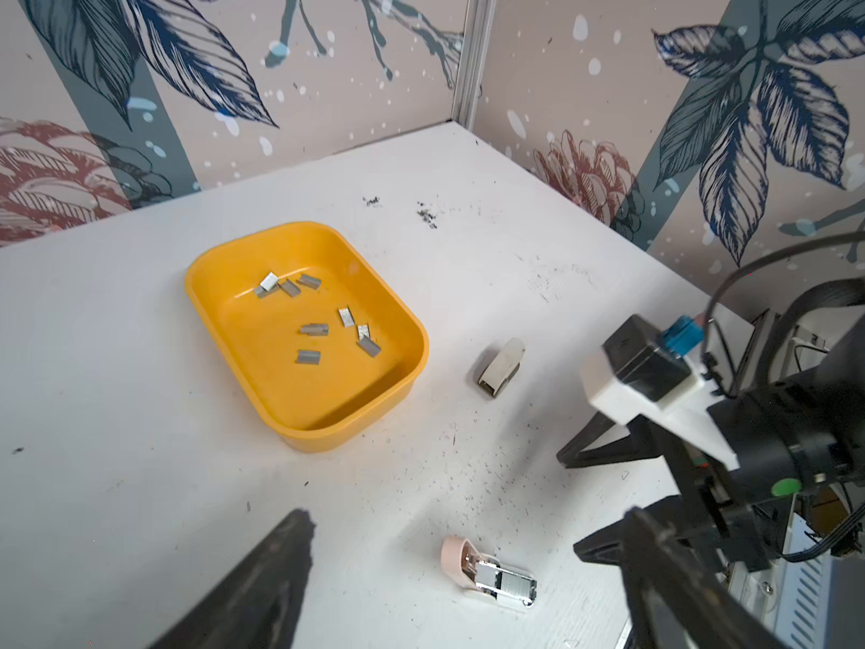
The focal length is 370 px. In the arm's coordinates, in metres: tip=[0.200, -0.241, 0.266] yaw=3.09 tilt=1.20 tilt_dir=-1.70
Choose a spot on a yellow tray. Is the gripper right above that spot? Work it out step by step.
Yellow tray: pixel (320, 402)
Where the gripper would land: (398, 620)
Gap right in the image ≈ -0.097 m
Gap up in the image ≈ 0.164 m
Image right, in the arm's axes = (cos(yaw), sin(yaw)) = (cos(3.09), sin(3.09)) = (-0.999, 0.052)
Image up, in the arm's axes = (-sin(yaw), cos(yaw)) = (-0.052, -0.999)
Move = gap right × image right + gap up × image up = -0.097 × (-0.999, 0.052) + 0.164 × (-0.052, -0.999) = (0.088, -0.169) m
New position = tip + move = (0.200, -0.241) + (0.088, -0.169) = (0.288, -0.410) m
Length of the move = √(0.088² + (-0.169)²) = 0.191 m
Lined up (within 0.02 m)? 0.191 ≥ 0.02, so no
